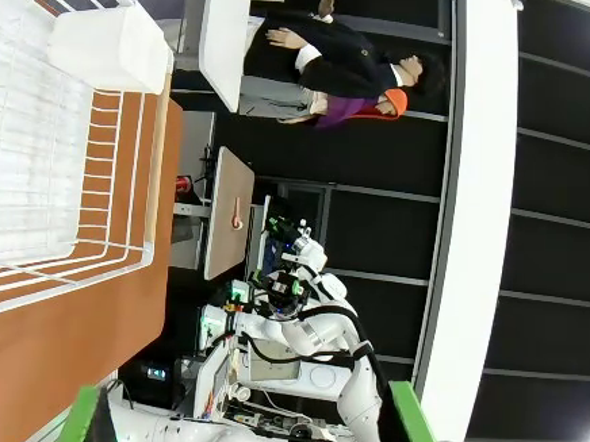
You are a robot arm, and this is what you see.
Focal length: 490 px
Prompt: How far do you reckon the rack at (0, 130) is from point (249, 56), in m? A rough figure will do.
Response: 1.93 m

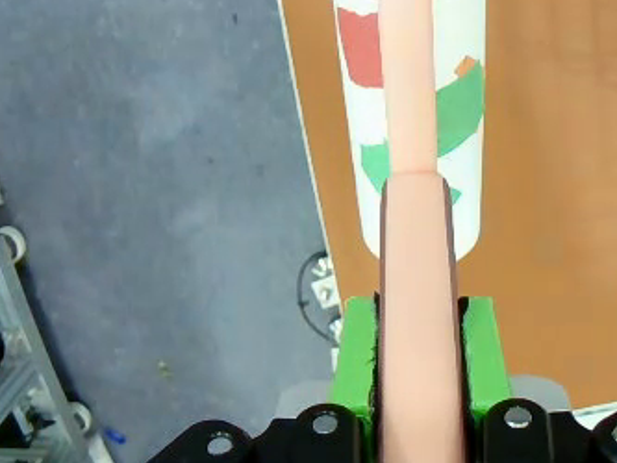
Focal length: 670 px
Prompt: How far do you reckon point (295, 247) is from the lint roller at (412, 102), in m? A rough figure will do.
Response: 1.34 m

